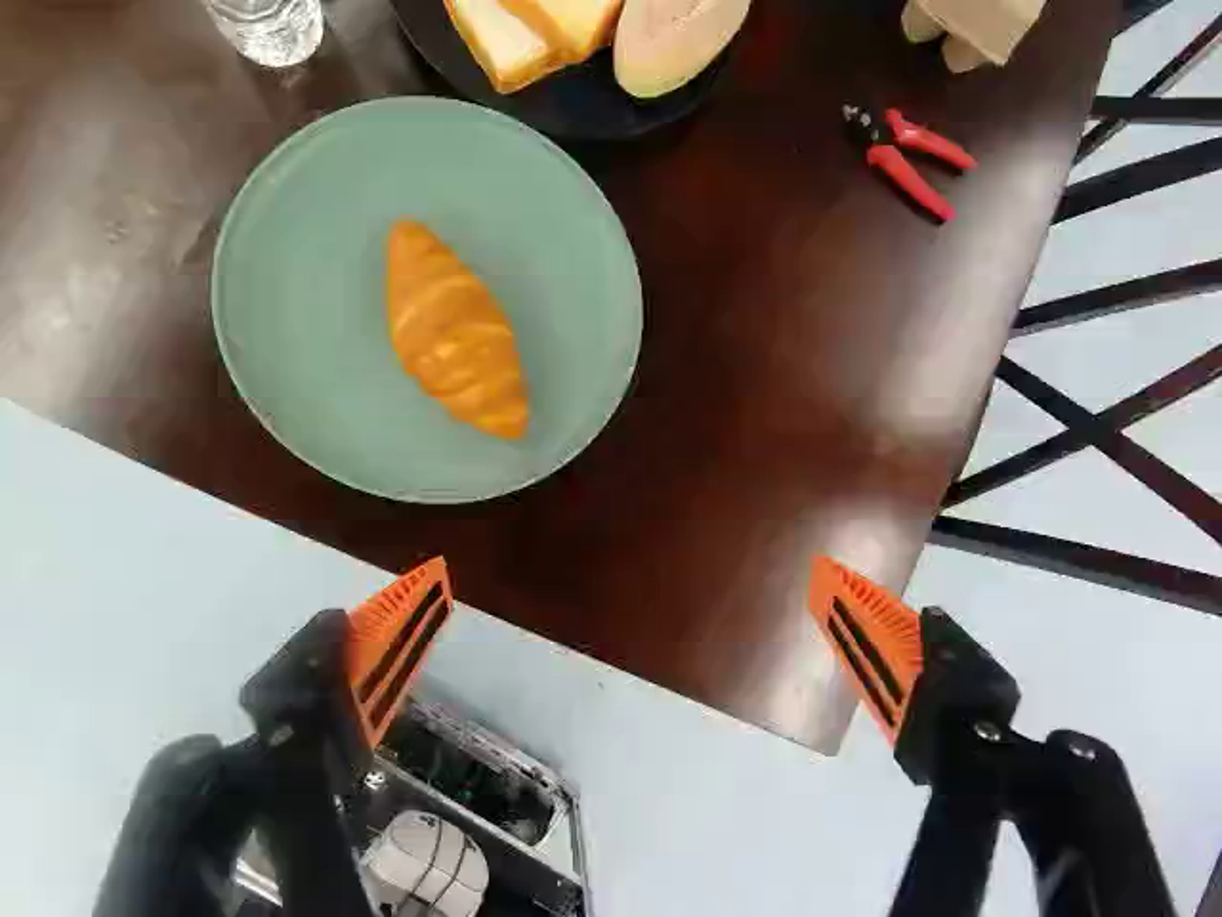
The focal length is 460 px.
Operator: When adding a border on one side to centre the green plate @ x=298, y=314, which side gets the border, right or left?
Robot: left
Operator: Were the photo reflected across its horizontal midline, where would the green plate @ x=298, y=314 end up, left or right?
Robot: left
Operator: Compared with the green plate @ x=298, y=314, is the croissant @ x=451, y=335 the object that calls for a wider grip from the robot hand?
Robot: no
